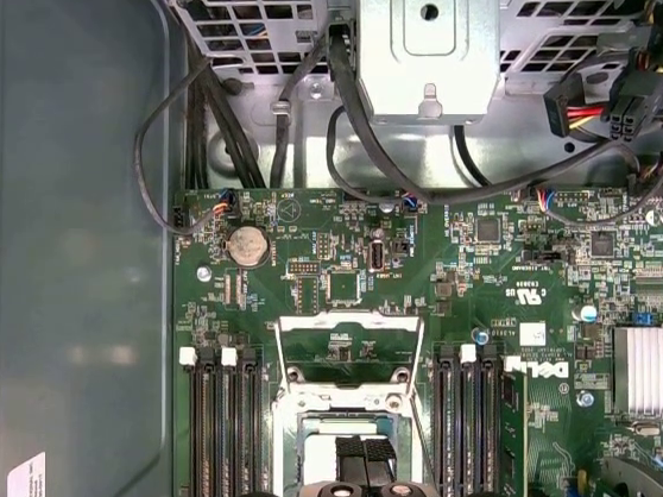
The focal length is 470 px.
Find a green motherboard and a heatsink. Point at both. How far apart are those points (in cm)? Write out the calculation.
Green motherboard: pixel (516, 296), depth ≈ 23.9 cm
Heatsink: pixel (661, 362), depth ≈ 22.4 cm
Offset in the image plane ≈ 7.2 cm
Depth offset = 23.9 - 22.4 = 1.5 cm
Distance = √(offset in the image plane² + depth offset²) = √(7.2² + 1.5²) = 7.4 cm
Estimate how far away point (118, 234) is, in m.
0.192
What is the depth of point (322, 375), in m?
0.242
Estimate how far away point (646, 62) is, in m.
0.158
